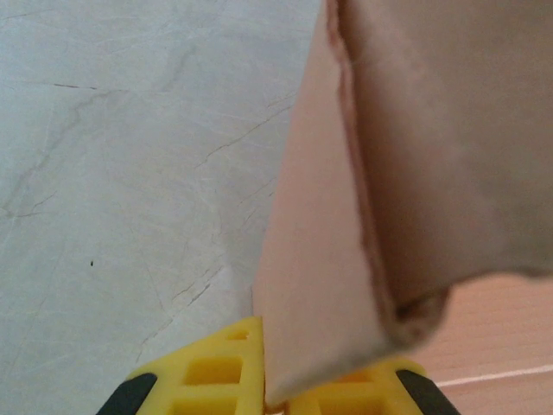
Which one is closer to the lens, the surface at x=36, y=183 or the surface at x=133, y=130, in this image?

the surface at x=36, y=183

Can you tell me which is farther away, the surface at x=131, y=109 or the surface at x=63, y=215?

the surface at x=131, y=109

How far does the surface at x=253, y=75 lie from the point of view of this shot, in millimetres? A rough figure will do.

184 mm

Give the 3D distance separating the surface at x=133, y=130 and the surface at x=63, y=215. [millimetres] A rough figure will do.

47 mm

